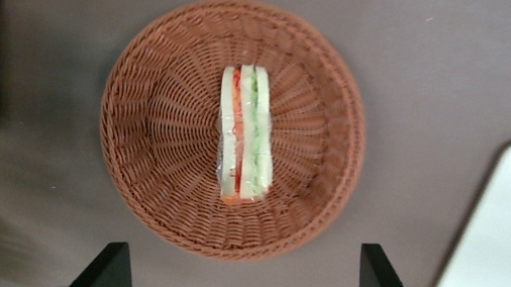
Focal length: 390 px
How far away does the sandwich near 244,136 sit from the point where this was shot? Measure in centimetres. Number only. 38.8
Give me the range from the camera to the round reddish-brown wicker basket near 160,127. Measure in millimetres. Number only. 482
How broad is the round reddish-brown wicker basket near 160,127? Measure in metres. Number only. 0.295
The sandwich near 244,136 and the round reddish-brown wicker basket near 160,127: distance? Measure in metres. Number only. 0.147
